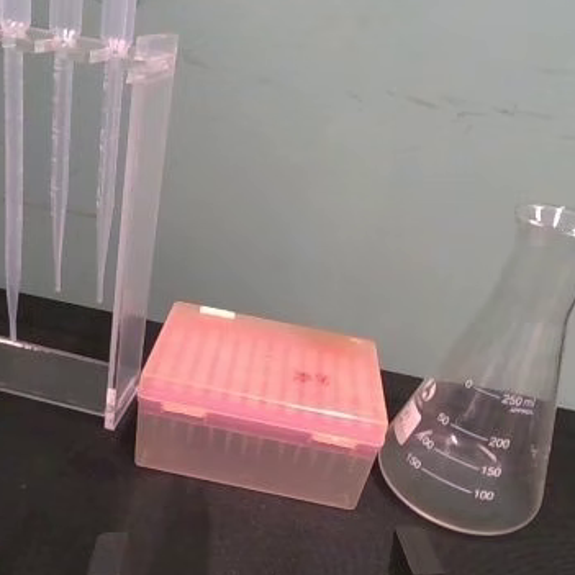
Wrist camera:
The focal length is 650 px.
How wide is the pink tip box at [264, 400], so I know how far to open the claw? Looks like 11 cm.
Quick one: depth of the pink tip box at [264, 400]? It's about 30 cm away.
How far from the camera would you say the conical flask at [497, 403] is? The conical flask at [497, 403] sits about 29 cm away.
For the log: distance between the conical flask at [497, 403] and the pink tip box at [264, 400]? roughly 11 cm
